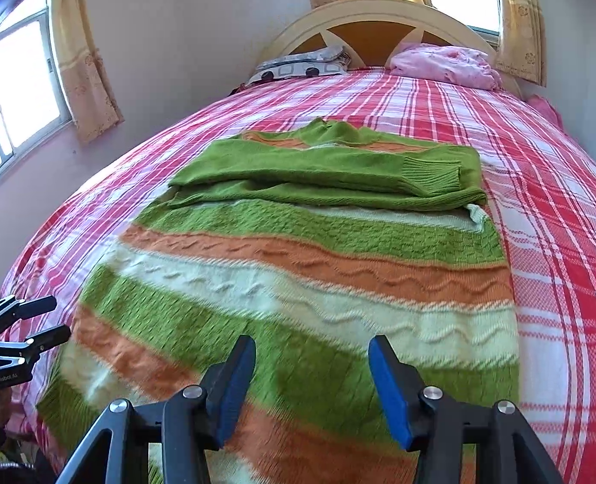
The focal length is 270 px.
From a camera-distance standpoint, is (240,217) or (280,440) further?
(240,217)

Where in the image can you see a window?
[11,87]

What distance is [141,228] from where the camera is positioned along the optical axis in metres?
0.29

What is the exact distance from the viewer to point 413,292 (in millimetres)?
147

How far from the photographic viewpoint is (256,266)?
0.566 ft

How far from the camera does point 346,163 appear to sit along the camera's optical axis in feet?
0.94

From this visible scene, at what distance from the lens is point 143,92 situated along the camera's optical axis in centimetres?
137.7

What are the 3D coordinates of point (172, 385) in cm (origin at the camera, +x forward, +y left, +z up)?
(13.0, 7.7, -8.3)

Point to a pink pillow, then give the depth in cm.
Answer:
(445, 66), 89.6 cm

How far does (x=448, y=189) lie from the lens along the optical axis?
0.668ft

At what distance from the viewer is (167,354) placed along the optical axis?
5.64 inches

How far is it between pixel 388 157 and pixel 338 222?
11.5 centimetres

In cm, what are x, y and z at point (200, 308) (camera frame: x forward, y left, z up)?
(16.7, 6.7, -4.4)

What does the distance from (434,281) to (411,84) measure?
98.8 centimetres

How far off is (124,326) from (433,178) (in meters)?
0.31

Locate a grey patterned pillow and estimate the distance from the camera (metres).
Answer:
(299,64), 1.293 metres

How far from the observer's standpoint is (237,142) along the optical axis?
40.3cm

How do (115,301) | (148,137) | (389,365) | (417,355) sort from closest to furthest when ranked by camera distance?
(389,365) < (417,355) < (115,301) < (148,137)

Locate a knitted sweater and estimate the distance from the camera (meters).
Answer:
[308,276], 0.164 meters

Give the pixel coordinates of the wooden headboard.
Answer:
(377,31)

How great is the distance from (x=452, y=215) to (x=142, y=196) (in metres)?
0.45

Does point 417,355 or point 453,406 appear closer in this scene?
point 453,406
